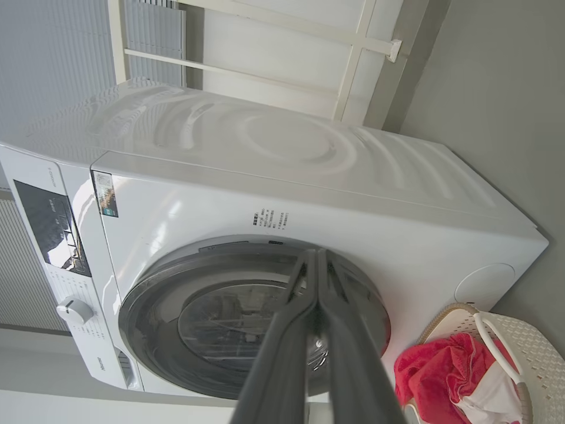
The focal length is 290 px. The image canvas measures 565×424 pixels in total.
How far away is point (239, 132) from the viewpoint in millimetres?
593

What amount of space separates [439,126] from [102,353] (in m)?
1.084

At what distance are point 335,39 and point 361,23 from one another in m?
0.111

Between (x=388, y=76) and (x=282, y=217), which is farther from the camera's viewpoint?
(x=388, y=76)

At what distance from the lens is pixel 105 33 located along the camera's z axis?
1211mm

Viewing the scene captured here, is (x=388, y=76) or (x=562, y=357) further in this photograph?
(x=388, y=76)

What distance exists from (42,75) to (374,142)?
1405mm

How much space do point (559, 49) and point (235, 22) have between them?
41.59 inches

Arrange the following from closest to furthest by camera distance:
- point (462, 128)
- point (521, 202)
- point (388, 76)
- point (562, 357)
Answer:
point (562, 357)
point (521, 202)
point (462, 128)
point (388, 76)

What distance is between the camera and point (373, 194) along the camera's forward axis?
1.523ft

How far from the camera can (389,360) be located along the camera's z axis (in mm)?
608

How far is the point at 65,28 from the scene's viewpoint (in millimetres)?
1206

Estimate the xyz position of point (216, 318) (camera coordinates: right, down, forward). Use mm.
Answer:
(-134, 217, 581)

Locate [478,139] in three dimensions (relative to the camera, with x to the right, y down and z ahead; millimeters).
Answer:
(495, -185, 696)

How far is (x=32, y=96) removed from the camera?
4.360ft

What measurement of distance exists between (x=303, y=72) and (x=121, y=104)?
0.844m

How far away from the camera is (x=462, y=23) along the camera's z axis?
85.9 cm

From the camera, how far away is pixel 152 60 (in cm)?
126.1

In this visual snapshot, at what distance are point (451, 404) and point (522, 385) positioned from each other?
0.676 ft

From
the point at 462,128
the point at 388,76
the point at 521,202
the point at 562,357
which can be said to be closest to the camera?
the point at 562,357

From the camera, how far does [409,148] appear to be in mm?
737

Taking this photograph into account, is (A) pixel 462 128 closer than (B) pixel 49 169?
No

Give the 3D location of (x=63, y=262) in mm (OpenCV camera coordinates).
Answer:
(-357, 83, 489)
